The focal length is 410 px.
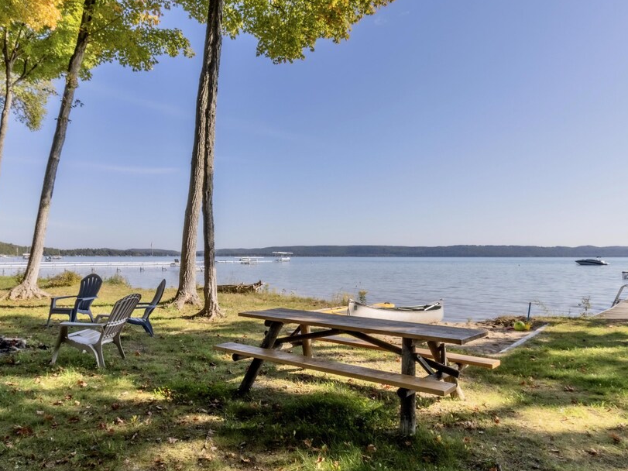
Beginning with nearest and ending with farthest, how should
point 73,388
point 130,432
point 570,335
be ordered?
1. point 130,432
2. point 73,388
3. point 570,335

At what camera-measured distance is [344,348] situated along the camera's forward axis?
23.2 ft

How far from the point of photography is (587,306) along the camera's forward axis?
1383 cm

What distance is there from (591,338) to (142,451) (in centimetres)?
883

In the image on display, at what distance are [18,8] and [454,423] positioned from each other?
46.5 feet

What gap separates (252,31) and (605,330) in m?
12.2

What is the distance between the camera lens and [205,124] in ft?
30.4

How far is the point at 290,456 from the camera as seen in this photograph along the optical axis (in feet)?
10.1

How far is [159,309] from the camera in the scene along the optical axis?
30.9 ft

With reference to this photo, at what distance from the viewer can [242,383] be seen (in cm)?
441

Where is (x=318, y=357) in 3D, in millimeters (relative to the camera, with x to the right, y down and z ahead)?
(54, 1900, 6265)

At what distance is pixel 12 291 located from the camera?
34.2 ft

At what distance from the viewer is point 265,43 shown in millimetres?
12403

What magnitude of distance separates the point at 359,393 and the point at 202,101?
7.35 metres

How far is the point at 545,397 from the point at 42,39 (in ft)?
56.3

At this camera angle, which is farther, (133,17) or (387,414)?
(133,17)

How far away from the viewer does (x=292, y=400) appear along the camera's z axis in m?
4.22

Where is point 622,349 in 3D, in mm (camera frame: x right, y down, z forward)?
(5364, 2012, 7299)

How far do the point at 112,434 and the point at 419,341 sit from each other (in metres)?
2.68

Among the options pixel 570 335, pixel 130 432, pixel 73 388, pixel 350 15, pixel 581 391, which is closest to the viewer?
pixel 130 432

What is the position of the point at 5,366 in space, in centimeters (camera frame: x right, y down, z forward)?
(-385, 163, 486)

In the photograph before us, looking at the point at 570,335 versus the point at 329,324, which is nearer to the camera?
the point at 329,324

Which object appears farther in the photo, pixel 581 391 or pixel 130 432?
pixel 581 391
